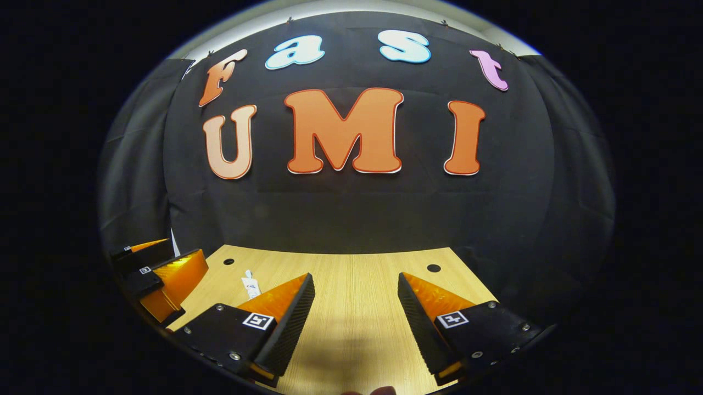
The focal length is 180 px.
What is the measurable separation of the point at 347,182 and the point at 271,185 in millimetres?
267

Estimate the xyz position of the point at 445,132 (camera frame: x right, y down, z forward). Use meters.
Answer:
(0.296, -0.253, 0.465)

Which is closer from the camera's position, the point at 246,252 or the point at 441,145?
the point at 441,145

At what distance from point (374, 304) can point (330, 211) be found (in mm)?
371

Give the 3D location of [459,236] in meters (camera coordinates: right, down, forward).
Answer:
(0.457, 0.165, 0.642)

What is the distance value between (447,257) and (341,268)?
432mm

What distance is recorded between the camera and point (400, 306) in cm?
39.6

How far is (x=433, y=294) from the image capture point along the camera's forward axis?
0.321ft

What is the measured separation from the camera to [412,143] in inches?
19.13

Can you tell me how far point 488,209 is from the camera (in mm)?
575

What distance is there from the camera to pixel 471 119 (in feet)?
1.433

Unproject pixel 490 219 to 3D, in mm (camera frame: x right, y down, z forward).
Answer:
(600, 87, 592)

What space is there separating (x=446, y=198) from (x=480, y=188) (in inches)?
6.45

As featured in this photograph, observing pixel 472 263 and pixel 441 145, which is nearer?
pixel 441 145

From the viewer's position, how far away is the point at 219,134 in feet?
1.534

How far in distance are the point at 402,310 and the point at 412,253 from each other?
33.4 cm

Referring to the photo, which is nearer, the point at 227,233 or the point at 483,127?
the point at 483,127

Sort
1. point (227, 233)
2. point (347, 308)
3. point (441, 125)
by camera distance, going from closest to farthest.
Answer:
1. point (347, 308)
2. point (441, 125)
3. point (227, 233)

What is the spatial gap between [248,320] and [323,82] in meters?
0.605

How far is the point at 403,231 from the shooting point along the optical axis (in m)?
0.633

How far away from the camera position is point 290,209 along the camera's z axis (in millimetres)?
602

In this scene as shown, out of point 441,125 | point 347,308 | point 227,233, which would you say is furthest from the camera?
point 227,233

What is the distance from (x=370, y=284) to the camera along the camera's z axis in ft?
1.671
